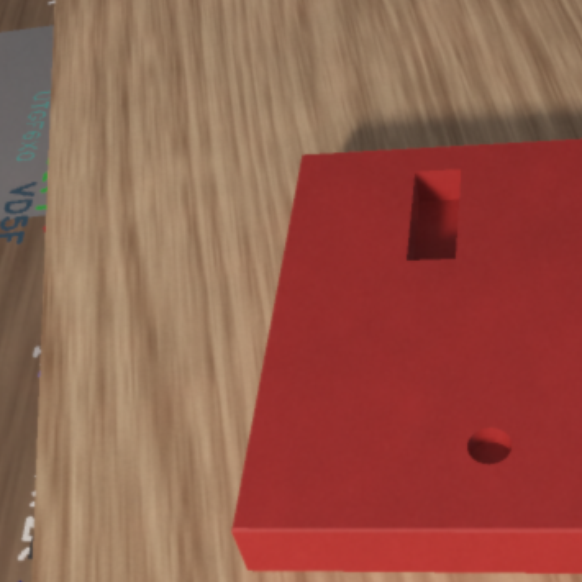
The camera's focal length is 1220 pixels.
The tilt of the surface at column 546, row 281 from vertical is 90°.
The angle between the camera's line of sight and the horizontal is 45°.
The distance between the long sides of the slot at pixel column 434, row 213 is 0.011 m.
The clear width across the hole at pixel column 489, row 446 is 0.009 m.
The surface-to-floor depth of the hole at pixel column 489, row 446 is 0.005 m.
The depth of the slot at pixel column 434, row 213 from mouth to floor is 0.010 m.
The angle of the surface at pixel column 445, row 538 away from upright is 2°.
